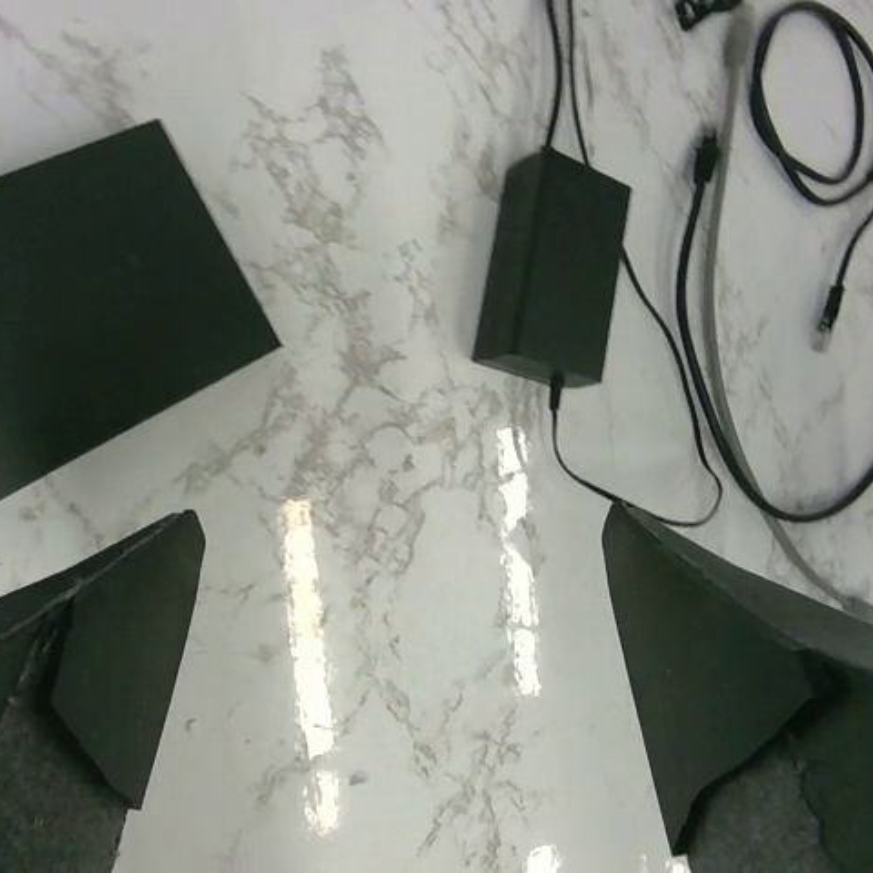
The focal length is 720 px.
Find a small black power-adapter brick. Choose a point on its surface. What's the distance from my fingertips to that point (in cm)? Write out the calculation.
Where the fingertips would meet: pixel (398, 529), depth ≈ 14.9 cm
Small black power-adapter brick: pixel (555, 255), depth ≈ 34.2 cm
Forward = object depth - fingertip depth = 34.2 - 14.9 = 19.3 cm
Right of the fingertips ≈ 7.3 cm
Down from the fingertips ≈ -10.7 cm
Distance = √(forward² + right² + down²) = √(19.3² + 7.3² + (-10.7)²) = 23.2 cm
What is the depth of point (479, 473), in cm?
36.5
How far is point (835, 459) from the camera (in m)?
0.50
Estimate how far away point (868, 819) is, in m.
0.07
